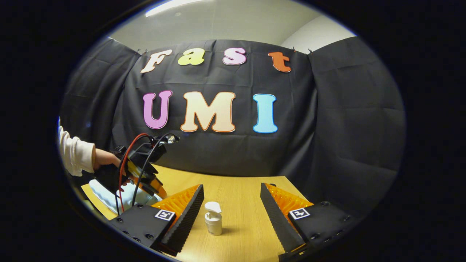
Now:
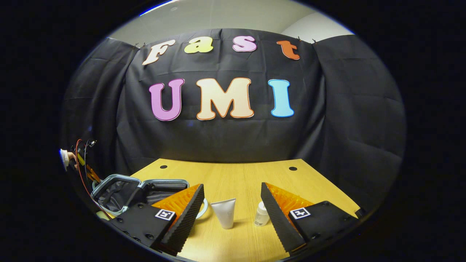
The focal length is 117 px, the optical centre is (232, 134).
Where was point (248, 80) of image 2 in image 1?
[232, 95]
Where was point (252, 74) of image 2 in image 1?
[237, 88]
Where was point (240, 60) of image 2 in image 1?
[228, 73]
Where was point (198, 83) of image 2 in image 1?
[185, 95]
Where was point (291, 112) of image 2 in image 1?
[274, 128]
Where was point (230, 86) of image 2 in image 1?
[214, 100]
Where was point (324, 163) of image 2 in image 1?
[310, 181]
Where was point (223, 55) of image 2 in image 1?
[212, 68]
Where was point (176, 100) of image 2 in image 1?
[164, 111]
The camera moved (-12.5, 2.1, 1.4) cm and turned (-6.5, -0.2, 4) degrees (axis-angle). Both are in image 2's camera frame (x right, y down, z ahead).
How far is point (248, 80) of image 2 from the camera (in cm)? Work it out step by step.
In image 1: (232, 95)
Lens distortion: too large to triangulate
Depth ≈ 70.2 cm
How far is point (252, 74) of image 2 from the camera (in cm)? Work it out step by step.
In image 1: (237, 88)
Lens distortion: too large to triangulate
Depth ≈ 69.9 cm
